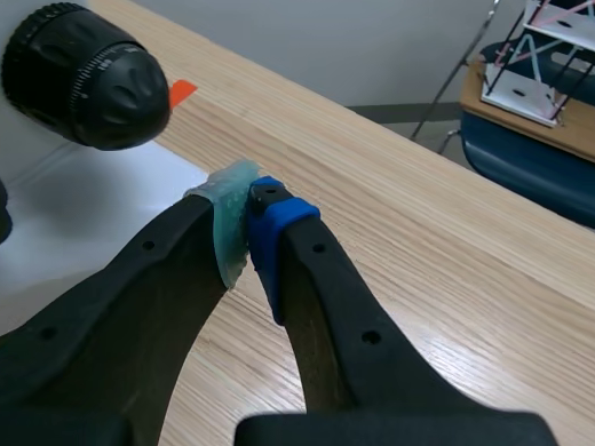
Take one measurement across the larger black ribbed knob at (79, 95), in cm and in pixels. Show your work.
Physical size ≈ 5.1 cm
Edges: (56, 133), (120, 29)
Apparent size = sqrt((120 - 56)^2 + (133 - 29)^2) = 122 px
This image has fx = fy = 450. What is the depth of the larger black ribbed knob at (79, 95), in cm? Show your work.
Distance from the camera = focal length * physical size / apparent size = 450 * 5.1 / 122 = 18.8 cm
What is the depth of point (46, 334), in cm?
6.6
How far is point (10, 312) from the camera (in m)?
0.215
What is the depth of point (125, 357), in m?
0.075
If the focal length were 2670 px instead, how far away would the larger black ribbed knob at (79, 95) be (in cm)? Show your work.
Distance from the camera = focal length * physical size / apparent size = 2670 * 5.1 / 122 = 111.6 cm
